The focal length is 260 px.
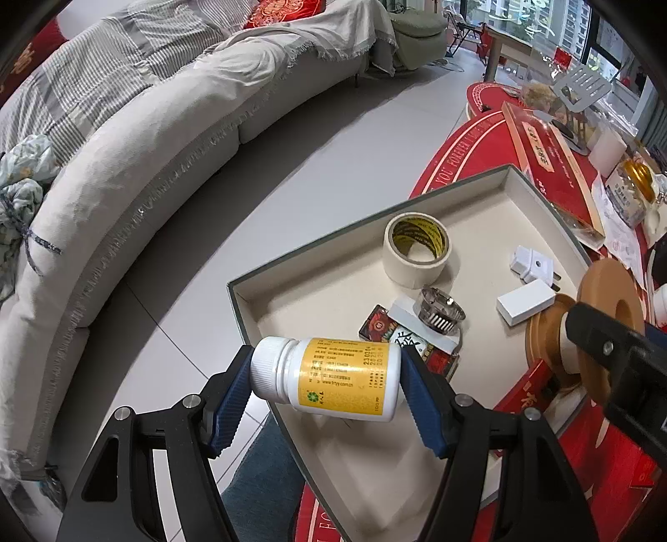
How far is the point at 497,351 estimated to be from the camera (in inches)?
6.08

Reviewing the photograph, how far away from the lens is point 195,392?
578mm

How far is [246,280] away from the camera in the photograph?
165mm

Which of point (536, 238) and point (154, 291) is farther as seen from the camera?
point (154, 291)

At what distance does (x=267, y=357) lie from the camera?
0.333 feet

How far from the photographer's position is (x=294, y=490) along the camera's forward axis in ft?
0.77

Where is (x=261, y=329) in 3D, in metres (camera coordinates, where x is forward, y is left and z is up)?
(0.181, 0.048, -0.032)

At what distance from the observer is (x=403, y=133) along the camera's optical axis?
36.65 inches

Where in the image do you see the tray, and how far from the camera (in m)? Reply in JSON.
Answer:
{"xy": [479, 229], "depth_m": 0.198}

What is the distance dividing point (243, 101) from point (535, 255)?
30.42 inches

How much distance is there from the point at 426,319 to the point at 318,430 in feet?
0.32

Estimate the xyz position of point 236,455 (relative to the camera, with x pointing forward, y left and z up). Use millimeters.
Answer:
(530, 237, -444)

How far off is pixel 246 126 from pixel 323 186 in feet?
1.09

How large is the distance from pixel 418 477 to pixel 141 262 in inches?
38.92

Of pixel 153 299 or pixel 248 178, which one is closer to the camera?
pixel 153 299

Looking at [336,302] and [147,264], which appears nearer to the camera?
[336,302]

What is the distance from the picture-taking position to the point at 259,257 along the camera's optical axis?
720mm

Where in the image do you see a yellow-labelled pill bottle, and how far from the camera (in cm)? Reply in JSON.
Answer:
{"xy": [329, 377], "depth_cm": 9.2}

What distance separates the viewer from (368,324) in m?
0.16
